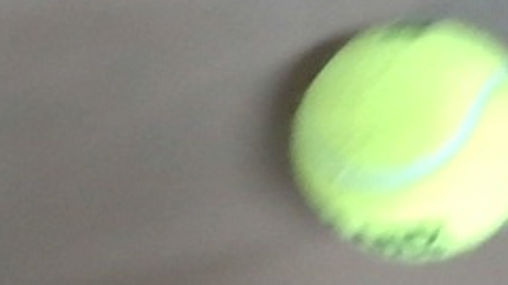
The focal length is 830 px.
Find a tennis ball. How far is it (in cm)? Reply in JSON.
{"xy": [417, 128], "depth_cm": 22.0}
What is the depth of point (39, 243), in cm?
29.3
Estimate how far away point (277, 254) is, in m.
0.292
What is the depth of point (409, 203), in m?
0.225
